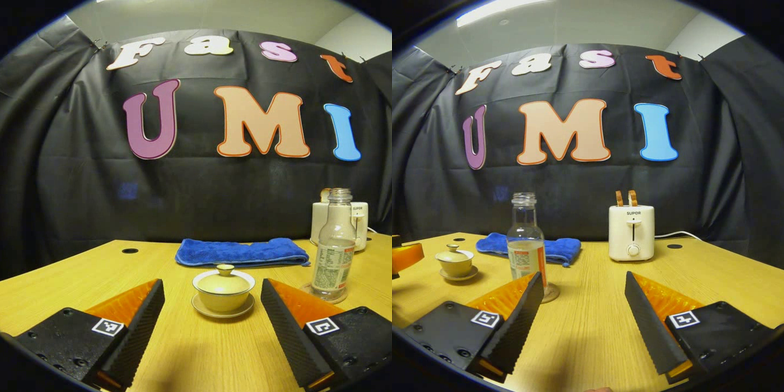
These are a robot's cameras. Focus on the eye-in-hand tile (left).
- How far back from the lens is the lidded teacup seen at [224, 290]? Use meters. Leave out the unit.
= 0.21
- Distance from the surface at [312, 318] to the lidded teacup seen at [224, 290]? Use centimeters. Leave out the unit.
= 16
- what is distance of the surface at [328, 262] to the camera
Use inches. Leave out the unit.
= 8
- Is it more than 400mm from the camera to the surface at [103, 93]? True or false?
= true
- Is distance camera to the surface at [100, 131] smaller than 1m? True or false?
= true
